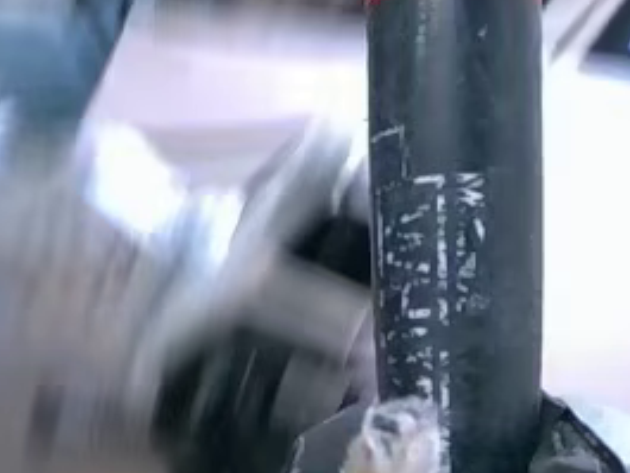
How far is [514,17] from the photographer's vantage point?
0.094 metres

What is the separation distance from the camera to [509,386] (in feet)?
0.282

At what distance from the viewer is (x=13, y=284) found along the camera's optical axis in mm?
356

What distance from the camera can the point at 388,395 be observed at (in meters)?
0.089

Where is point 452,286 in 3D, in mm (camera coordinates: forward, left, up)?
(87, -13, -5)

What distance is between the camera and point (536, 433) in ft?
0.290

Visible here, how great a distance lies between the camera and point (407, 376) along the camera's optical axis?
87 mm

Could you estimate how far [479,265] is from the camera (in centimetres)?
8.7

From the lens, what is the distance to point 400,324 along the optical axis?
8.9cm

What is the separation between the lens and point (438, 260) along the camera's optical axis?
88mm

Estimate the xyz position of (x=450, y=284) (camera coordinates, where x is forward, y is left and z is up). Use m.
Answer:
(0.087, -0.013, -0.005)
